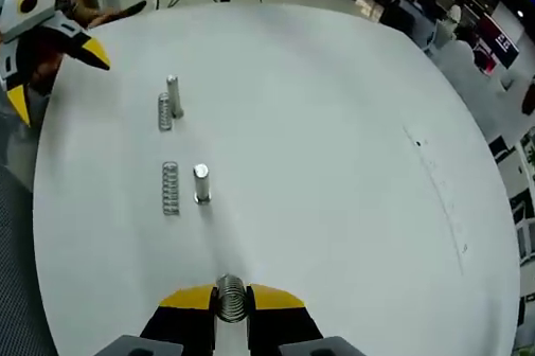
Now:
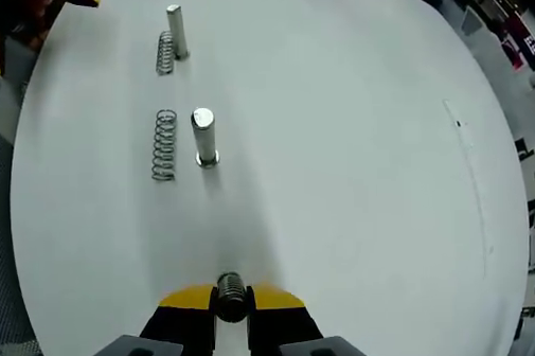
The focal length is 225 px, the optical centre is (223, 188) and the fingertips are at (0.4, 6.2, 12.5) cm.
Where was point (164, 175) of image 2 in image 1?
[171, 210]
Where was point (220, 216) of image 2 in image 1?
[215, 240]
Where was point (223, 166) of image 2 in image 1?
[214, 203]
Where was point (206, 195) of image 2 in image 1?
[203, 225]
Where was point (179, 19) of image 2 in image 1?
[176, 87]
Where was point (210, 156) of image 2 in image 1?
[205, 195]
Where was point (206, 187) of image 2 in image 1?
[202, 218]
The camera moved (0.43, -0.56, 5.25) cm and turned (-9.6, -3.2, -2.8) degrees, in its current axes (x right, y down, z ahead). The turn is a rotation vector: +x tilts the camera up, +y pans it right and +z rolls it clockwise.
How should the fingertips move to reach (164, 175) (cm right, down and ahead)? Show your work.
Match in image 1: (171, 210)
Lens distortion: small
Corrected for the turn = (171, 210) rotated by (9.6, 3.2, 2.8) degrees = (184, 170)
Shift in x = 184 - 164 = 20 px
Pixels from centre = 184 - 223 = -39 px
Depth = (focal length × move right - pixels from centre × move ahead) / shift = (225 × 0.43 - (-39) × 5.25) / 20 = (96.75 - (-204.75)) / 20 = 301.5 / 20 = 15.1 cm
Right of the camera = (x - centre x) × depth / focal length = (164 - 223) × 15.1 / 225 = -4.0 cm
Down from the camera = (y - centre y) × depth / focal length = (175 - 188) × 15.1 / 225 = -0.9 cm
Offset = (right, down, depth) - fingertips = (-4.0, -0.9, 15.1) - (0.4, 6.2, 12.5) = (-4.4, -7.1, 2.6) cm
If I closed now, would that point be between the fingertips? no
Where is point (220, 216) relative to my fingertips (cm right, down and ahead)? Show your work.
Match in image 1: (215, 240)
Lens distortion: too large to triangulate
Estimated depth ≈ 15.2 cm
Right of the camera = (x - centre x) × depth / focal length = (220 - 223) × 15.2 / 225 = -0.2 cm
Down from the camera = (y - centre y) × depth / focal length = (216 - 188) × 15.2 / 225 = 1.9 cm
Offset = (right, down, depth) - fingertips = (-0.2, 1.9, 15.2) - (0.4, 6.2, 12.5) = (-0.6, -4.3, 2.7) cm
If I closed now, would that point be between the fingertips? no
